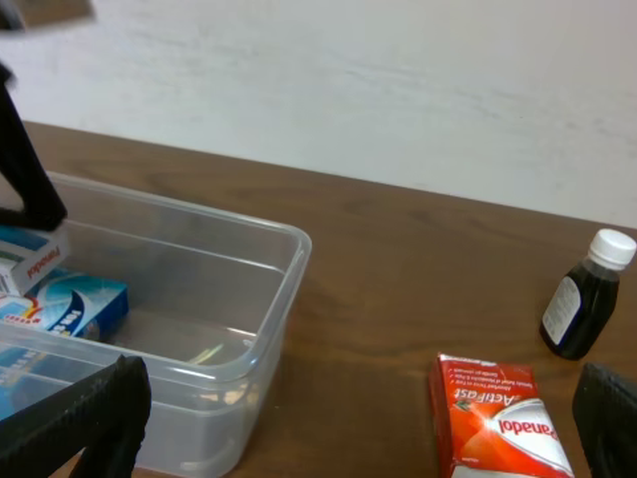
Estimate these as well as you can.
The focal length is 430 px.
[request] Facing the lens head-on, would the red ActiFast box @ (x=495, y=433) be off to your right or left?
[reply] left
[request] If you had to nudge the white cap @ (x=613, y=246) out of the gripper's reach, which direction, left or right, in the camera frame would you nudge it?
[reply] right
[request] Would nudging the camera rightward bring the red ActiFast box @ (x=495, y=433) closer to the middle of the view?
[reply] yes
